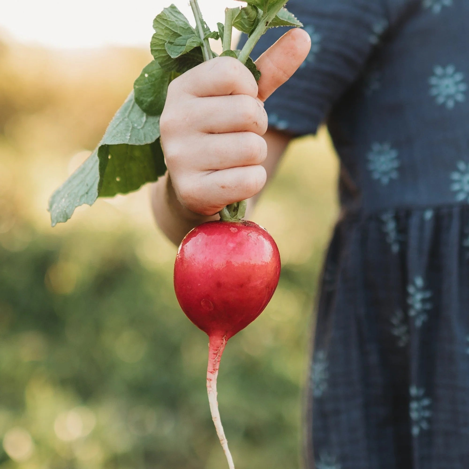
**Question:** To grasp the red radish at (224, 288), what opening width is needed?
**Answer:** 52 millimeters

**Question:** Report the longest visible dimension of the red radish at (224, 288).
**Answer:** 128 millimeters

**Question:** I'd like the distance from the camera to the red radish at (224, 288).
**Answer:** 413 millimeters

